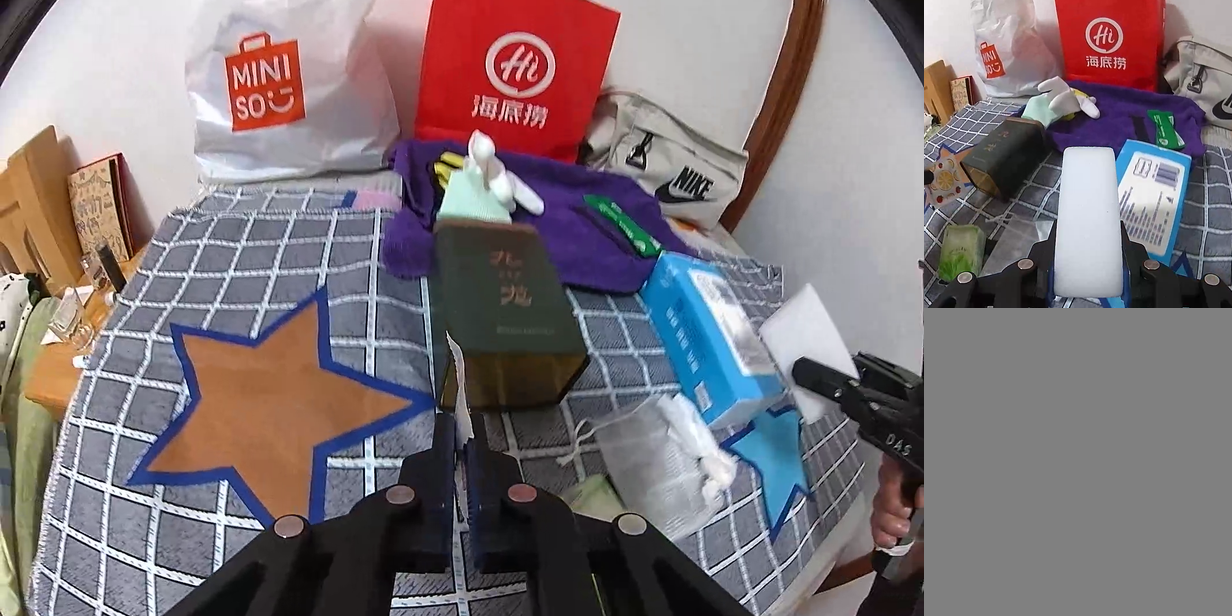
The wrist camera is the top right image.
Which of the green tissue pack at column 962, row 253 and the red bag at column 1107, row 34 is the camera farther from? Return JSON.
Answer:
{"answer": "red bag"}
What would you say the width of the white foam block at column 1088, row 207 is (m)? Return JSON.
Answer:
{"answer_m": 0.030}
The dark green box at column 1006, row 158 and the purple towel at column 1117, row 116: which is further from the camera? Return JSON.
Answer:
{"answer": "purple towel"}
